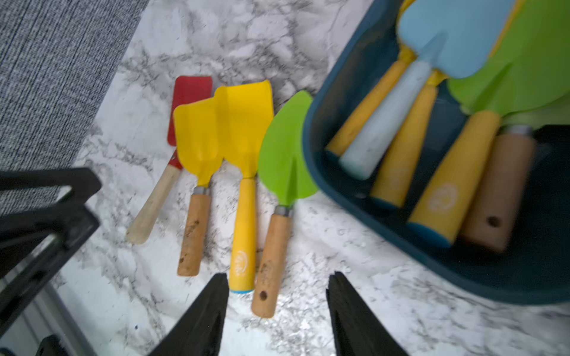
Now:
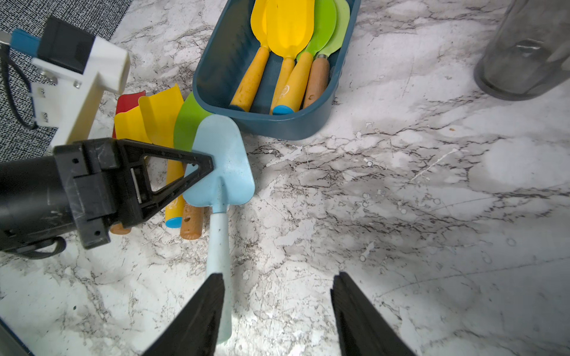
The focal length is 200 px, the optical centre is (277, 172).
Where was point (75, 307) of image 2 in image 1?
[136, 327]
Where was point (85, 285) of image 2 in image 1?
[145, 306]
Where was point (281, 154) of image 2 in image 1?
hidden
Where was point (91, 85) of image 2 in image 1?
moved
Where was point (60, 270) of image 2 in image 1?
[118, 277]
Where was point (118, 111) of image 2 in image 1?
[176, 100]
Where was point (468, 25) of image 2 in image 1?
out of view
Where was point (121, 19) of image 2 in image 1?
out of view
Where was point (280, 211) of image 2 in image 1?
[402, 314]
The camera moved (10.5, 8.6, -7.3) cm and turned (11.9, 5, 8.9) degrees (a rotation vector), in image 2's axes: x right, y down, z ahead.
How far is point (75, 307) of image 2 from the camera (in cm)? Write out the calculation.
Match in image 1: (136, 327)
Lens distortion: small, but non-square pixels can throw off triangulation
Estimated depth ≈ 26.1 cm
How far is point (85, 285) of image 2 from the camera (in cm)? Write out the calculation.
Match in image 1: (145, 306)
Lens distortion: small, but non-square pixels can throw off triangulation
Estimated depth ≈ 26.8 cm
